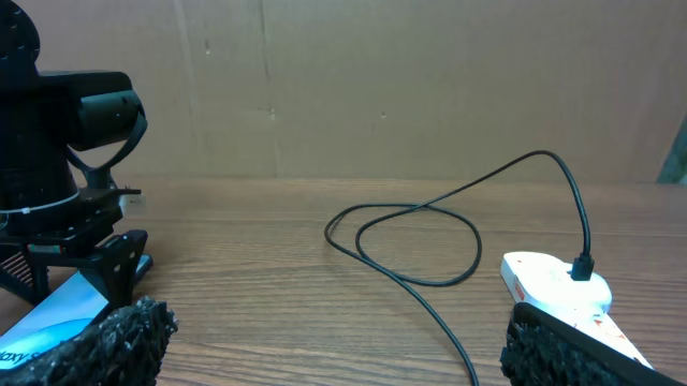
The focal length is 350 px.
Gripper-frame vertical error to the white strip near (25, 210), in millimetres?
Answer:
down by 60 mm
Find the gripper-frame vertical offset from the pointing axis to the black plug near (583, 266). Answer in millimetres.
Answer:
down by 108 mm
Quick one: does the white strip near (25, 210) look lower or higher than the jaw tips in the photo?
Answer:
higher
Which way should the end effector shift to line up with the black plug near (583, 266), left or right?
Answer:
right
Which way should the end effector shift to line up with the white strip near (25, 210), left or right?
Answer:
left
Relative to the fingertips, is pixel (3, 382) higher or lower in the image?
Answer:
lower
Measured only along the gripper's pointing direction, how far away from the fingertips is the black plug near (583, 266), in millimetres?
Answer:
about 169 mm
